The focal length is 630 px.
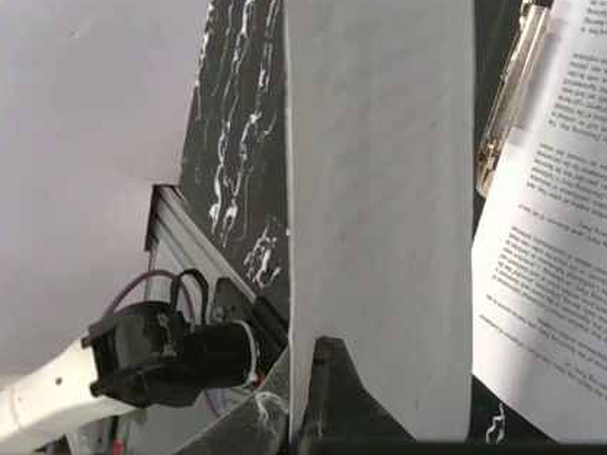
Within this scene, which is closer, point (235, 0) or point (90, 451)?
point (235, 0)

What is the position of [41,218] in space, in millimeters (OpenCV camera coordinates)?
(-319, -9, 798)

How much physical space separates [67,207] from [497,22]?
60.4 centimetres

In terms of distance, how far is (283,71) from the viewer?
0.581 m

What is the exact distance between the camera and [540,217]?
0.331m

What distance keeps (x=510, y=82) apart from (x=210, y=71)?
437mm

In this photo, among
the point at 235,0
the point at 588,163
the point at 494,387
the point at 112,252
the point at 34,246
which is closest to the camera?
the point at 588,163

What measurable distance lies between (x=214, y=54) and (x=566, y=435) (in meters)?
0.550

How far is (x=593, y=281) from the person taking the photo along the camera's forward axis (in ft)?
0.994

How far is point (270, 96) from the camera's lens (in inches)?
23.65

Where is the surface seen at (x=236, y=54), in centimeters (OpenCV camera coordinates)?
(-6.7, -17.5, 66.5)

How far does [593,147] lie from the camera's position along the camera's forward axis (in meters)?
0.305

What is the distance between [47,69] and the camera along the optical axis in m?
0.729

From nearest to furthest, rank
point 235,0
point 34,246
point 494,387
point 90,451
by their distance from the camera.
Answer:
point 494,387
point 235,0
point 34,246
point 90,451

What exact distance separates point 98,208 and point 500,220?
599 mm

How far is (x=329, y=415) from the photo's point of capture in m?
0.092

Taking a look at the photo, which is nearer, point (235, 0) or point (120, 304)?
point (235, 0)

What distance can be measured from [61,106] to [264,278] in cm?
33.6

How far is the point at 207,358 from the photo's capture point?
22.10 inches

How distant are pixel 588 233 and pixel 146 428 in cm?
75.3

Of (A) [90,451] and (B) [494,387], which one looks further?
(A) [90,451]

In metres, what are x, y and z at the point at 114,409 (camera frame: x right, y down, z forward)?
(-0.161, 0.156, 0.539)

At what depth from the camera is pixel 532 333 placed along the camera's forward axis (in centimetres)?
33.3
